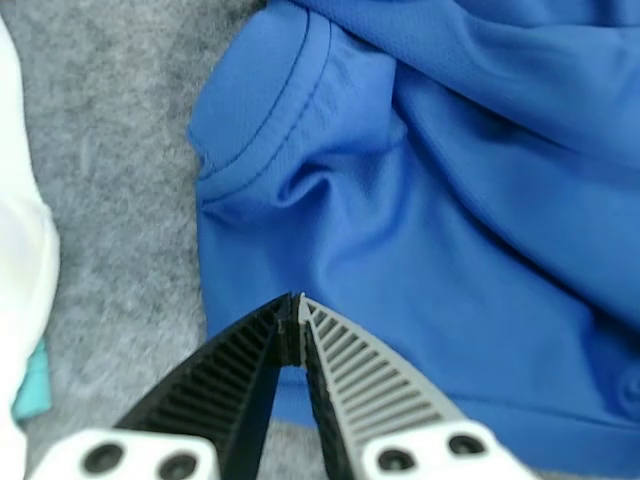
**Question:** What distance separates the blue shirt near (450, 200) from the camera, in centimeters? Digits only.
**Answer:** 13.9

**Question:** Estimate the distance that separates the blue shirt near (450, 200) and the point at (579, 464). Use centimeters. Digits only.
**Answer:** 8.8

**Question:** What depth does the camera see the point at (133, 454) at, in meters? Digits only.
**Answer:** 0.071

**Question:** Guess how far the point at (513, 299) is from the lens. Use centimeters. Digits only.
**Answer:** 13.8

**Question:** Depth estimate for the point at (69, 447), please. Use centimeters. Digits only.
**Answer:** 7.2

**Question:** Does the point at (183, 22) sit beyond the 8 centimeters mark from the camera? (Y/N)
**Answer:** Y

